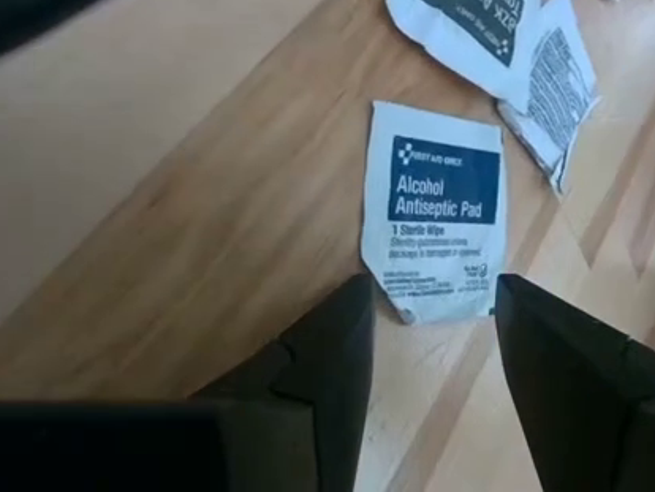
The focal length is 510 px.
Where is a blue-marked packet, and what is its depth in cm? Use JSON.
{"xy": [435, 185], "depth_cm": 10.0}
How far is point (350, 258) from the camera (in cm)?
8.6
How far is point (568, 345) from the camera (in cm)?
7.3
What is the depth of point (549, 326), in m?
0.080
